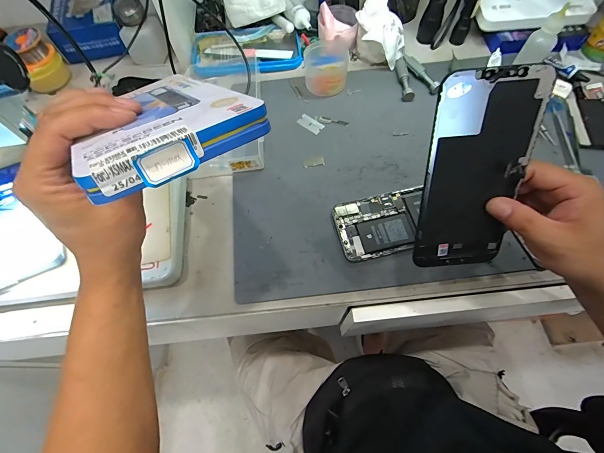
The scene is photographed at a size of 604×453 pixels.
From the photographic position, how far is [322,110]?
18.03 inches

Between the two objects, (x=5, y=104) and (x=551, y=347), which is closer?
(x=5, y=104)

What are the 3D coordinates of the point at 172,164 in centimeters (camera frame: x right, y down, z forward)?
(-6.4, -3.1, 15.0)

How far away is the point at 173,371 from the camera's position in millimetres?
1061

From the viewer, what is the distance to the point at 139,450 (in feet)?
0.759

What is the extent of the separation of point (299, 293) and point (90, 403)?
0.200 m

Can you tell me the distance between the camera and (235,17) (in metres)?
0.505

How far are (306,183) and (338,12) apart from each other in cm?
32.7

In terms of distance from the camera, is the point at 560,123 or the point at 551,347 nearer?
the point at 560,123

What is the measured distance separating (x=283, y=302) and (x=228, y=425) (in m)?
0.889

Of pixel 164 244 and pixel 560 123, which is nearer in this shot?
pixel 164 244

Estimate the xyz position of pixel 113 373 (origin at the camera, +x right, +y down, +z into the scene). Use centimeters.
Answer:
(-13.8, 10.7, 22.2)

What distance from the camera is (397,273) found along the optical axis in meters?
0.346

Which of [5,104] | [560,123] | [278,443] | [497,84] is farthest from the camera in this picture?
[278,443]

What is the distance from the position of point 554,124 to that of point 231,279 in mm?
482

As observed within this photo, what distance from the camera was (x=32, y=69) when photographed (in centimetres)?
47.5

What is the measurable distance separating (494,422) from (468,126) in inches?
13.75

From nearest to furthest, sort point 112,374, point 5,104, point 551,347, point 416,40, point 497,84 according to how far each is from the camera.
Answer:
point 497,84, point 112,374, point 5,104, point 416,40, point 551,347

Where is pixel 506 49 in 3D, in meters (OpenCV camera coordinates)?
(0.325, -0.280, 0.483)

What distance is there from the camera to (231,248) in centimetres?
36.7

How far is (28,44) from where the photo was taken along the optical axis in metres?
0.454

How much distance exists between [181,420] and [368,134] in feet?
3.578

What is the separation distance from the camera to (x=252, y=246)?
0.364 m
